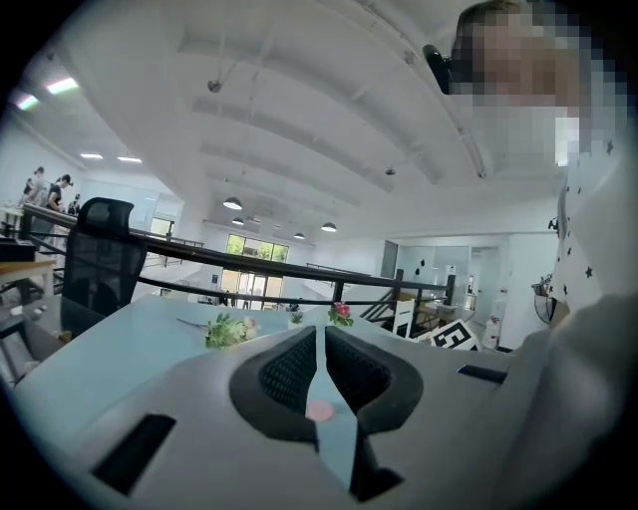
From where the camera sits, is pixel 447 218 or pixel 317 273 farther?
pixel 447 218

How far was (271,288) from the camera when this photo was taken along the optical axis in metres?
7.98

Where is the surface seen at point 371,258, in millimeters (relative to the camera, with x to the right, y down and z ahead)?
(1771, 194, 5058)

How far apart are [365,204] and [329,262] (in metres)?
2.94

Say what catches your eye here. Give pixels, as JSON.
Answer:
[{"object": "tape measure", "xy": [320, 408]}]

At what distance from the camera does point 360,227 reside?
5638mm

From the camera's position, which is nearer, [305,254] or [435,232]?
[435,232]

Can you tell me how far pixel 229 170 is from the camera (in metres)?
4.05

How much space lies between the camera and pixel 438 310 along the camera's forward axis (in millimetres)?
1495

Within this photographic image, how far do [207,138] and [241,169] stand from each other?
1.39m

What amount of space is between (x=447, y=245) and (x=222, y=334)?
5.92 m

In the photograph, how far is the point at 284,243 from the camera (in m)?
7.03

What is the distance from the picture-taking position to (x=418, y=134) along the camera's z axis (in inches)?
82.39

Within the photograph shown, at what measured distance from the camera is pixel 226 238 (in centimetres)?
603.4

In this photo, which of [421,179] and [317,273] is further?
[421,179]

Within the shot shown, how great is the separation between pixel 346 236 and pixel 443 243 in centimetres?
362.7

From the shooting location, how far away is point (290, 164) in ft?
12.99

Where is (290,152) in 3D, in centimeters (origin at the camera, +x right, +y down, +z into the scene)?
(-76.6, -259.4, 344.1)
